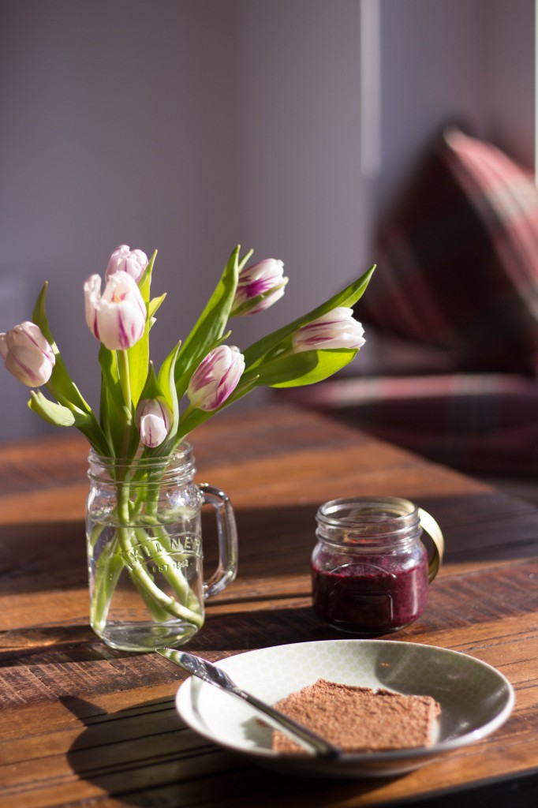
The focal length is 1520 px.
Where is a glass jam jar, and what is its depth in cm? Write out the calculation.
Position in the image: (372, 563)
Opposite edges: (355, 633), (390, 497)
Apparent span = √((390 - 355)² + (633 - 497)²) = 140 px
Actual span ≈ 9.4 cm
Distance = focal length × actual span / apparent span = 1520 × 9.4 / 140 = 102.1 cm
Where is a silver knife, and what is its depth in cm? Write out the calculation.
Position in the image: (252, 700)
Opposite edges: (157, 648), (338, 756)
Apparent span = √((338 - 157)² + (756 - 648)²) = 211 px
Actual span ≈ 12.2 cm
Distance = focal length × actual span / apparent span = 1520 × 12.2 / 211 = 87.9 cm
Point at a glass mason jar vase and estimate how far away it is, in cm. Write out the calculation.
Position in the image: (153, 550)
Opposite edges: (149, 650), (155, 458)
Apparent span = √((155 - 149)² + (650 - 458)²) = 192 px
Actual span ≈ 12.6 cm
Distance = focal length × actual span / apparent span = 1520 × 12.6 / 192 = 99.8 cm
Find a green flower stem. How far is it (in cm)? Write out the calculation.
Position in the image: (142, 572)
Opposite edges: (118, 486), (199, 627)
Apparent span = √((199 - 118)² + (627 - 486)²) = 163 px
Actual span ≈ 10.5 cm
Distance = focal length × actual span / apparent span = 1520 × 10.5 / 163 = 97.9 cm
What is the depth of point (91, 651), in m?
1.01
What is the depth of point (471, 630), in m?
1.03
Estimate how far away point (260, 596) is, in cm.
110.0
